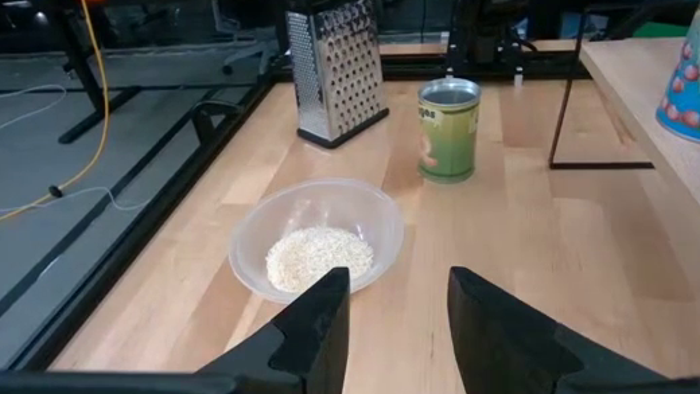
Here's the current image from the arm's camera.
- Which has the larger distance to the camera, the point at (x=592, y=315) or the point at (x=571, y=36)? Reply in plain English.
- Of the point at (x=592, y=315) and the point at (x=571, y=36), the more remote from the camera is the point at (x=571, y=36).
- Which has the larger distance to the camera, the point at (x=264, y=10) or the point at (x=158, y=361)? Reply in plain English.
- Of the point at (x=264, y=10) and the point at (x=158, y=361), the more remote from the camera is the point at (x=264, y=10).
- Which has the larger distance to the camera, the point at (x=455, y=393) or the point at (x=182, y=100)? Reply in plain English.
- Of the point at (x=455, y=393) and the point at (x=182, y=100), the more remote from the camera is the point at (x=182, y=100).
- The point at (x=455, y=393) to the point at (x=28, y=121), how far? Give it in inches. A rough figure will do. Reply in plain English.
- Taking depth into account, the point at (x=455, y=393) and the point at (x=28, y=121) are 140 inches apart.
